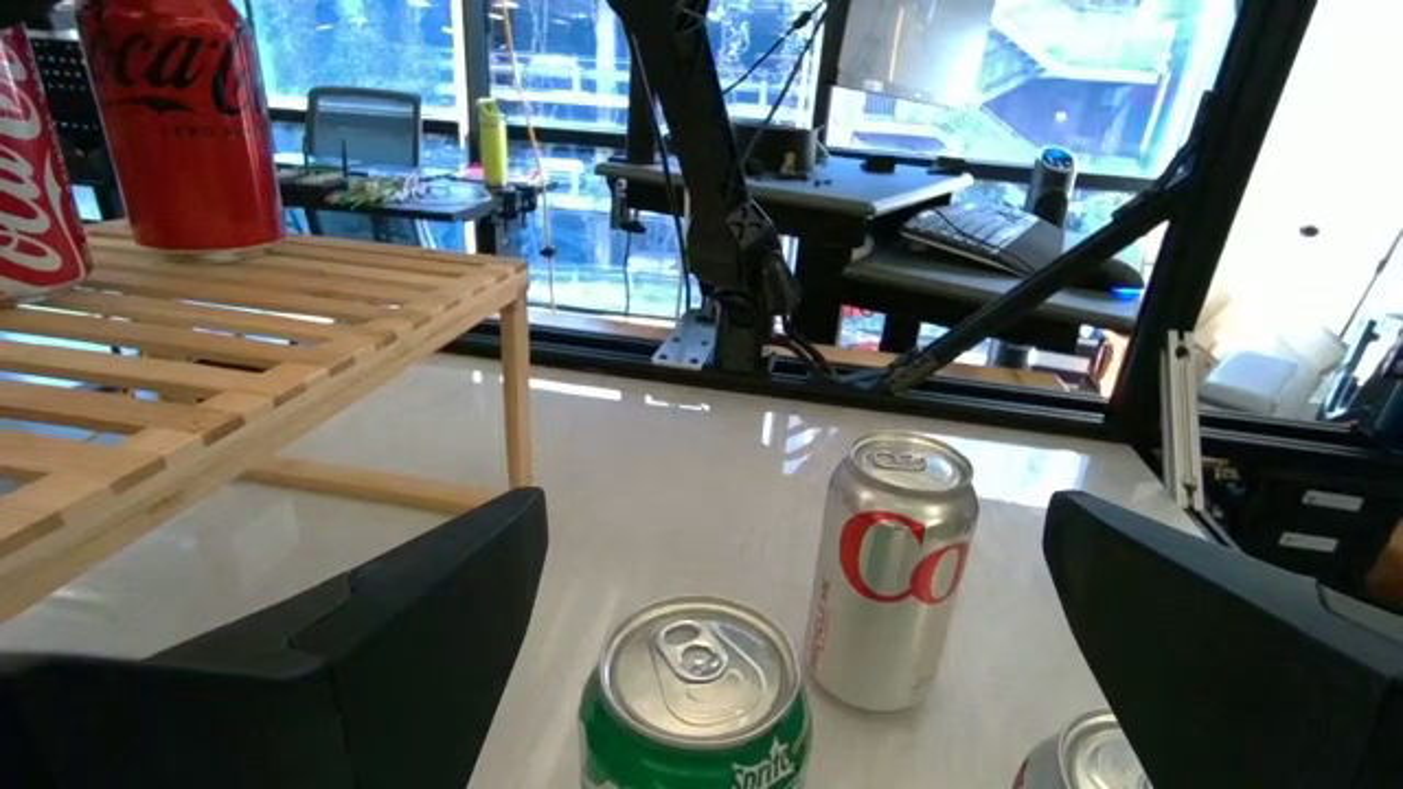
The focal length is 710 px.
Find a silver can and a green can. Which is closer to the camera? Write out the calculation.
Silver can: pixel (897, 573), depth ~ 29.7 cm
Green can: pixel (700, 702), depth ~ 18.1 cm
Compare the depths: 18.1 < 29.7
Closer to the camera: green can
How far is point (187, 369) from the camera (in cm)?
23.2
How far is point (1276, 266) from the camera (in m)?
2.593
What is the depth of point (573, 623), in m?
0.377
